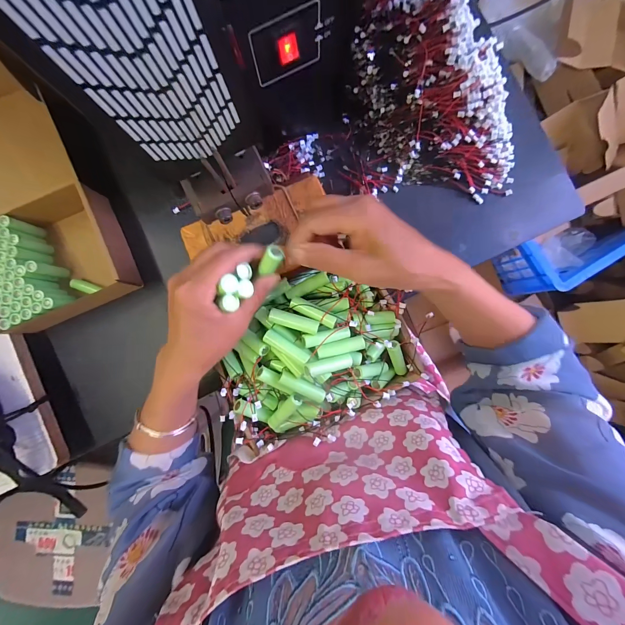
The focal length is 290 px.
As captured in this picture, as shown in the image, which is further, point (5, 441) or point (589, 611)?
point (5, 441)

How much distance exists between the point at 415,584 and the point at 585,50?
109.8 cm

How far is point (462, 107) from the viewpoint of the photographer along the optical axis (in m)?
0.33

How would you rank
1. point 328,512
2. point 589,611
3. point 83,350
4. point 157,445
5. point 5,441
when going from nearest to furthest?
point 589,611
point 328,512
point 157,445
point 5,441
point 83,350

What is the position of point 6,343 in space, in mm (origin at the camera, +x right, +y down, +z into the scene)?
(-375, 37, 349)

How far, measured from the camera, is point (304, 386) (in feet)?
0.93

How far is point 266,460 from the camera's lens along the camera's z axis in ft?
0.92

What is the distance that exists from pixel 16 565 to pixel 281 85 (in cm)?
101.7

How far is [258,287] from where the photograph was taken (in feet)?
0.79

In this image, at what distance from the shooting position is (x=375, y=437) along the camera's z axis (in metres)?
0.26

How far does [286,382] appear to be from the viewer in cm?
28.1

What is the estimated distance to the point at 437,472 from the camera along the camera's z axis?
8.27 inches

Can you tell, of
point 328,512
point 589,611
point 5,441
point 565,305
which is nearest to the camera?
point 589,611

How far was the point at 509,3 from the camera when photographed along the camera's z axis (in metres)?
0.63

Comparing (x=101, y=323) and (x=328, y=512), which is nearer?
(x=328, y=512)

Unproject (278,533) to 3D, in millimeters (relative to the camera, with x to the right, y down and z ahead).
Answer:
(-23, 148, 191)

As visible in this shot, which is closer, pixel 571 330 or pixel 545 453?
pixel 545 453

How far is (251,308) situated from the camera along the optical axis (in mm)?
241

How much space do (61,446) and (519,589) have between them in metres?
0.47

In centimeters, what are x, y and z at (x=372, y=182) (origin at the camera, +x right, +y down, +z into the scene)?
(8.0, -17.3, 38.0)

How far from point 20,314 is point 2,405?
107mm

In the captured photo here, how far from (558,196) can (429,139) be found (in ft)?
0.62

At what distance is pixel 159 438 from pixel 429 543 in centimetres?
25.3
